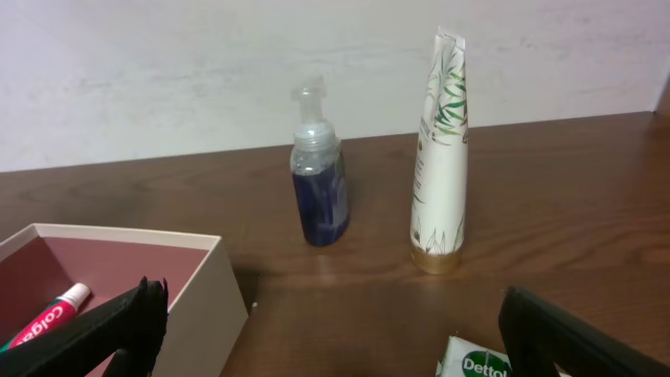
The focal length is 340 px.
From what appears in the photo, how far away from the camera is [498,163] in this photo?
48.5cm

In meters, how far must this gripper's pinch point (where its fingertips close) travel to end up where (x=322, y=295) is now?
0.228

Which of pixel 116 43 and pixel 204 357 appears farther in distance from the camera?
pixel 116 43

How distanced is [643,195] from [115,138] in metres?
0.776

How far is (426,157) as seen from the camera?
0.273 metres

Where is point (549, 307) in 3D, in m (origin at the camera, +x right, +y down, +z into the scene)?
(0.050, 0.028, 0.078)

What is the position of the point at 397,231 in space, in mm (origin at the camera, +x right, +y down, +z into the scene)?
(73, 50, 381)

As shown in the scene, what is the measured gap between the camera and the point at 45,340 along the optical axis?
6.1 centimetres

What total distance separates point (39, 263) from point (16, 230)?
9.79 inches

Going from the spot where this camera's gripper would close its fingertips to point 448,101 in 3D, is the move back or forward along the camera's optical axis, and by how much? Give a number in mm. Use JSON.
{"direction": "forward", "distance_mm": 149}

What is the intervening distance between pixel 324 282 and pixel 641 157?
468 millimetres

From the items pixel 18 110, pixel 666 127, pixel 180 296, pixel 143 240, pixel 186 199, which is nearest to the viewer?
pixel 180 296

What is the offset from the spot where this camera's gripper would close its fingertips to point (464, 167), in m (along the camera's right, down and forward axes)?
(0.105, -0.051, 0.173)

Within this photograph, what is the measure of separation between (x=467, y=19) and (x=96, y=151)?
0.660m

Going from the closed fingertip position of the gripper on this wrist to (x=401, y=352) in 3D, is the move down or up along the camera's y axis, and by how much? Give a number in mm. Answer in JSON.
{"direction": "down", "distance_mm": 91}

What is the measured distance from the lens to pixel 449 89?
9.51 inches

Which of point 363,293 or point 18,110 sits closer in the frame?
point 363,293

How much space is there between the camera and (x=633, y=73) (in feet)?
1.781

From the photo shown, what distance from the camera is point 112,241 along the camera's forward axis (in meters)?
0.279

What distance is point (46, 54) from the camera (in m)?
0.522

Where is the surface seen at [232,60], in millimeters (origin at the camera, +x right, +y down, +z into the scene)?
(-154, -197, 526)

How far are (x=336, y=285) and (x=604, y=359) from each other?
27.4 centimetres

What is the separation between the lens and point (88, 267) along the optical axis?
0.992ft

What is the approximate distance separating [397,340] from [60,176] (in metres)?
0.646

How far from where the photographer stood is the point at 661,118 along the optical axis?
0.552 m

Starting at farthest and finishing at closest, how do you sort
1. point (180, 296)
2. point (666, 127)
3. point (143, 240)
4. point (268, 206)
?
point (666, 127), point (268, 206), point (143, 240), point (180, 296)
